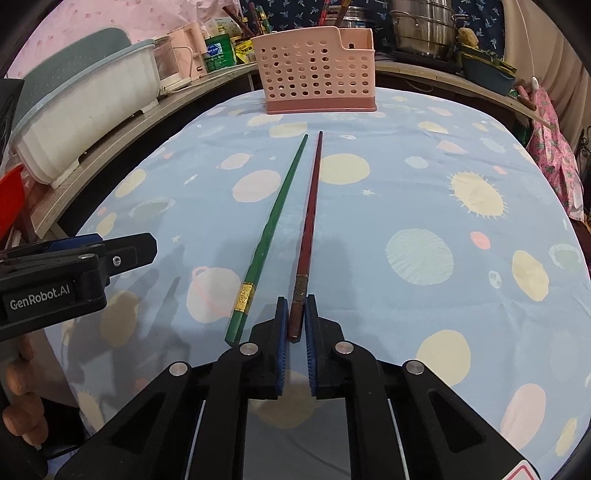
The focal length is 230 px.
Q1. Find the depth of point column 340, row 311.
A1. 12.5 centimeters.

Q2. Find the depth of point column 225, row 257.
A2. 16.1 centimeters.

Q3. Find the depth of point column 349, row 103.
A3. 30.2 centimeters.

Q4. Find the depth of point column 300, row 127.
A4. 27.8 centimeters.

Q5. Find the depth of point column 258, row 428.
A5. 9.0 centimeters.

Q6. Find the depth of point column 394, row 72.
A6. 51.4 centimeters.

